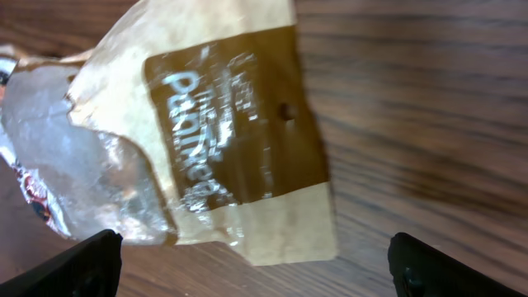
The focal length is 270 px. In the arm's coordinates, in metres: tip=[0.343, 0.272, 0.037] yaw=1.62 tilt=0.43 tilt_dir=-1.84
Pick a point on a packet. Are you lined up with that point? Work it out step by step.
Packet: pixel (186, 87)
Spot straight below the gripper: (290, 203)
Gap right in the picture ≈ -0.041 m
Gap up in the picture ≈ 0.052 m
Picture right, in the arm's axes = (cos(yaw), sin(yaw)) = (cos(1.62), sin(1.62)) = (-0.049, 0.999)
Picture up, in the arm's axes = (-sin(yaw), cos(yaw)) = (-0.999, -0.049)
Move = gap right * picture right + gap up * picture up = -0.041 * (-0.049, 0.999) + 0.052 * (-0.999, -0.049) = (-0.050, -0.044) m
Goal = tip + move = (0.343, 0.272) + (-0.050, -0.044) = (0.293, 0.228) m
Length of the move = sqrt((-0.050)^2 + (-0.044)^2) = 0.067 m
Lined up (within 0.02 m)? 0.067 >= 0.02, so no
